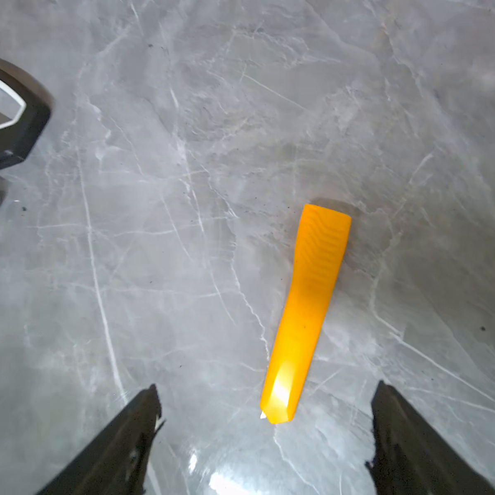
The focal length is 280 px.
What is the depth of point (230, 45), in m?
0.244
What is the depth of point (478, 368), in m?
0.179
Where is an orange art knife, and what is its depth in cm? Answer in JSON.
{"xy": [307, 308], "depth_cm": 18.6}
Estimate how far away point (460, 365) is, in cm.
18.0
